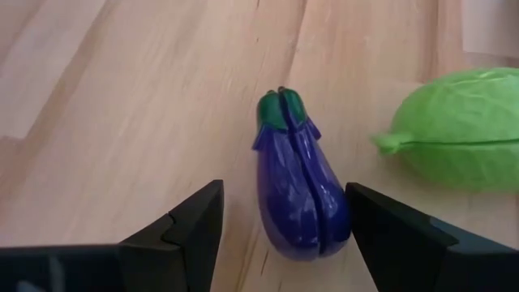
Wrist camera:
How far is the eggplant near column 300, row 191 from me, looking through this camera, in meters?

Approx. 0.095 meters.

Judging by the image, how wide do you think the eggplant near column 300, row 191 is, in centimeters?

Approx. 3.0 centimeters.

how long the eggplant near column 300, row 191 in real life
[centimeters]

Approx. 7.2 centimeters.

